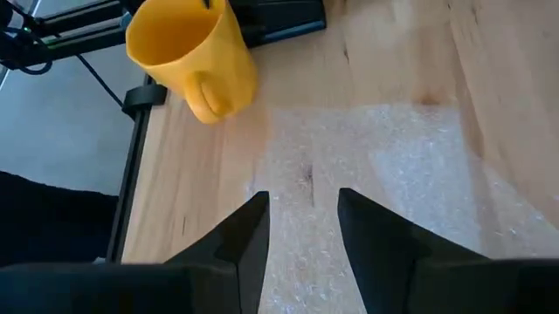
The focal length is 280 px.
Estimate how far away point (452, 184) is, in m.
0.212
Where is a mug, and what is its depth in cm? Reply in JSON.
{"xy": [185, 44], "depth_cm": 27.0}
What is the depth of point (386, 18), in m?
0.283
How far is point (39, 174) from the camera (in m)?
1.515
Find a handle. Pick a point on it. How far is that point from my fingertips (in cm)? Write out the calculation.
Where the fingertips would meet: at (305, 206), depth ≈ 10.9 cm
Handle: at (210, 105), depth ≈ 23.1 cm
Ahead = object depth − fingertip depth = 23.1 − 10.9 = 12.2 cm
Right of the fingertips ≈ -6.5 cm
Down from the fingertips ≈ -6.1 cm
Distance = √(ahead² + right² + down²) = √(12.2² + (-6.5)² + (-6.1)²) = 15.1 cm
